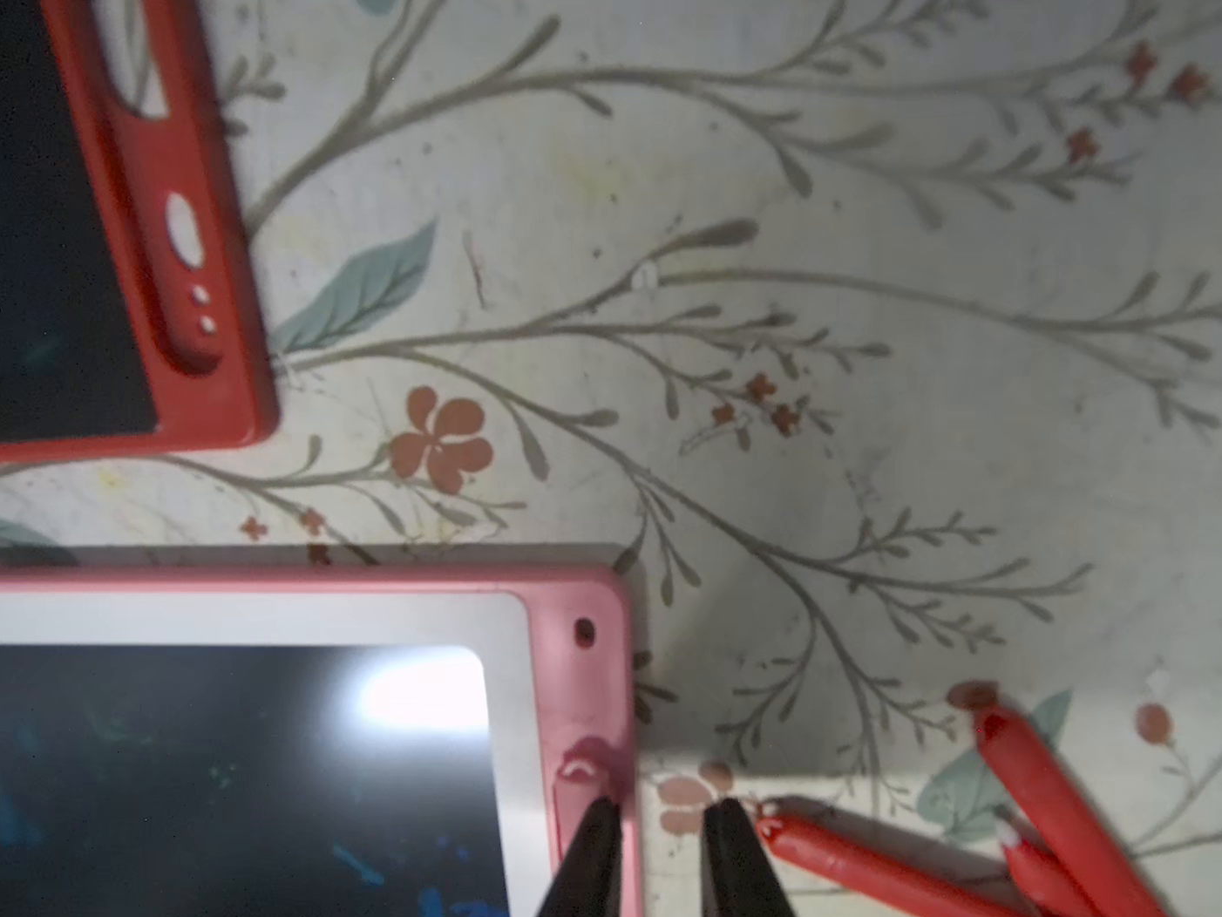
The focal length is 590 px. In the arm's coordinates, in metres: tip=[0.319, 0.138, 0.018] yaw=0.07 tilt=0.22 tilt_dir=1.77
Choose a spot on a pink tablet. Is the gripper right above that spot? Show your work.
Pink tablet: pixel (222, 798)
Going straight down, the gripper lands at: (677, 789)
Offset right in the picture ≈ -0.080 m
Offset up in the picture ≈ -0.001 m
Picture right, in the arm's axes = (cos(yaw), sin(yaw)) = (cos(0.07), sin(0.07)) = (0.998, 0.070)
Picture up, in the arm's axes = (-sin(yaw), cos(yaw)) = (-0.070, 0.998)
Move = offset right * picture right + offset up * picture up = -0.080 * (0.998, 0.070) + (-0.001) * (-0.070, 0.998) = (-0.080, -0.007) m
New position = tip + move = (0.319, 0.138) + (-0.080, -0.007) = (0.239, 0.131) m
Length of the move = sqrt((-0.080)^2 + (-0.007)^2) = 0.080 m
Lined up (within 0.02 m)? 0.080 >= 0.02, so no
